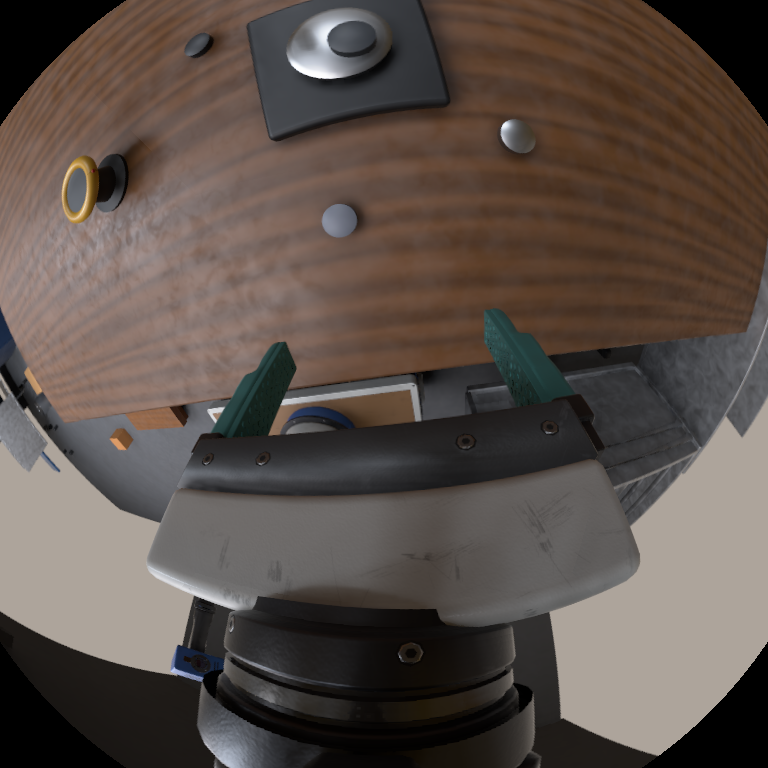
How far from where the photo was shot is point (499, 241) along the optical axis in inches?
12.57

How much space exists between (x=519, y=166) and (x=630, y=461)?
0.921 metres

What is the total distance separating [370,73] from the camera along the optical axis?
6.74 inches

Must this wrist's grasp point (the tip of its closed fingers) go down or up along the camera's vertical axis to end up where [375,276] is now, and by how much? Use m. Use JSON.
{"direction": "up", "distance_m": 0.122}

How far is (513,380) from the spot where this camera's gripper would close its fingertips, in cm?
7.3

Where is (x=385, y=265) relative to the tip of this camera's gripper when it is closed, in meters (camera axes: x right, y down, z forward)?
(0.002, -0.134, 0.199)

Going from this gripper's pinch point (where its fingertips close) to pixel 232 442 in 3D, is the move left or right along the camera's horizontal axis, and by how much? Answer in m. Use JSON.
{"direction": "left", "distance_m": 0.045}

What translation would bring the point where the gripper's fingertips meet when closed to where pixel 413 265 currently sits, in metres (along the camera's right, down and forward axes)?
(0.039, -0.134, 0.198)

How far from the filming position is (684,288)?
0.994 feet

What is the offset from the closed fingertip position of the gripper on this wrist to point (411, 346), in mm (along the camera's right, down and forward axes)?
(43, -33, 276)

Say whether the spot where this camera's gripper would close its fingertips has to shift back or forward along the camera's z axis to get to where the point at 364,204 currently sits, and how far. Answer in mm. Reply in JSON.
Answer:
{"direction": "forward", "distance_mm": 148}

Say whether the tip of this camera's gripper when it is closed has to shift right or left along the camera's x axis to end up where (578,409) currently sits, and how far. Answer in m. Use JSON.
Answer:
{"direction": "right", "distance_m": 0.060}

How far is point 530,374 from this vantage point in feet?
0.299

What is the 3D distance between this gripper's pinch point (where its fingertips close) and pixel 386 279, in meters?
0.242

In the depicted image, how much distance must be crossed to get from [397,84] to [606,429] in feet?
3.640

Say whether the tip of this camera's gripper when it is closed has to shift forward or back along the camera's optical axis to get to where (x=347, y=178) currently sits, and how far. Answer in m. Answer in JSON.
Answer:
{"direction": "forward", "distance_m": 0.127}

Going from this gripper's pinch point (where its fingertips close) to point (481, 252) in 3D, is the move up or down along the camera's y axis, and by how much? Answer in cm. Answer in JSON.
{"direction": "up", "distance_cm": 15.3}

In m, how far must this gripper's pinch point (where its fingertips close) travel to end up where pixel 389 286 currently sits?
0.244

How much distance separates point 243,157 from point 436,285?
12.82 inches

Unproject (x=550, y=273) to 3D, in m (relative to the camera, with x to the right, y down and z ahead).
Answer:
(0.246, -0.163, 0.339)
